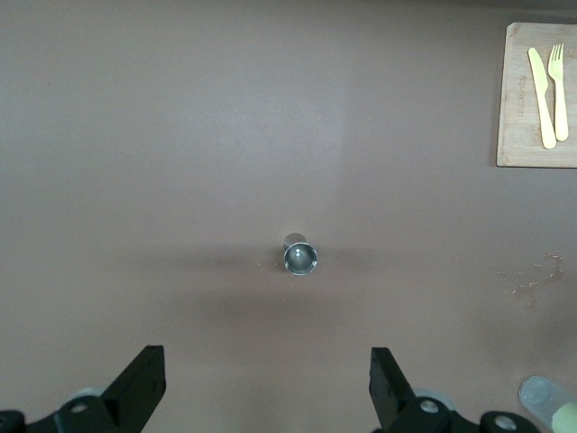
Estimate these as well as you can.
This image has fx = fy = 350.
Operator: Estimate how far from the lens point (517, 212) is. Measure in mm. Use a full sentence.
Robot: The camera is separated from point (517, 212) by 635 millimetres.
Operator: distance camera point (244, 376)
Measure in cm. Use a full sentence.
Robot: From the lens, point (244, 376) is about 63.8 centimetres away.
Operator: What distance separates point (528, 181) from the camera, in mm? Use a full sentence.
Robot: Point (528, 181) appears at a camera distance of 628 millimetres.
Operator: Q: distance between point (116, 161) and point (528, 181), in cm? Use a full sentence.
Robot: The straight-line distance between point (116, 161) and point (528, 181) is 72.1 centimetres.
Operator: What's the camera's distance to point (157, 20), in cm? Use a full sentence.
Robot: Point (157, 20) sits 54.9 centimetres from the camera.
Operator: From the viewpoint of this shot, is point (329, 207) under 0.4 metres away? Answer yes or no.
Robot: No
